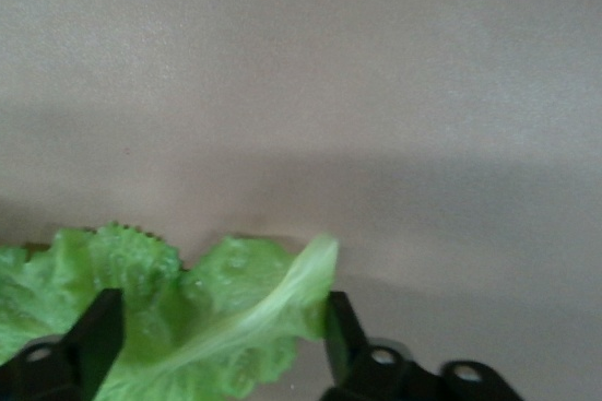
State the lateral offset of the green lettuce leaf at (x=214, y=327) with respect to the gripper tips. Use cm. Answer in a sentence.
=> The TCP must translate sideways to align with the green lettuce leaf, by 0.4cm left.
